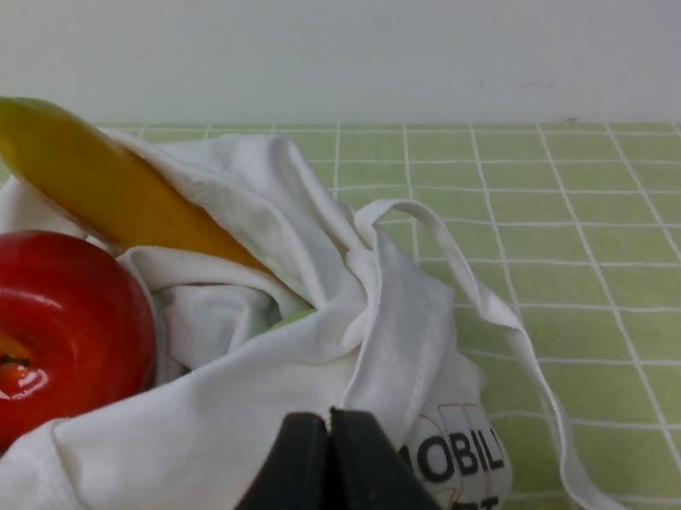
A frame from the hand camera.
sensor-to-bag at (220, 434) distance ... 22.8 cm
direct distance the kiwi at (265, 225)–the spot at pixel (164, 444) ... no kiwi in view
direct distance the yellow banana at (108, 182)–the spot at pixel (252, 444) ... 11.2 cm
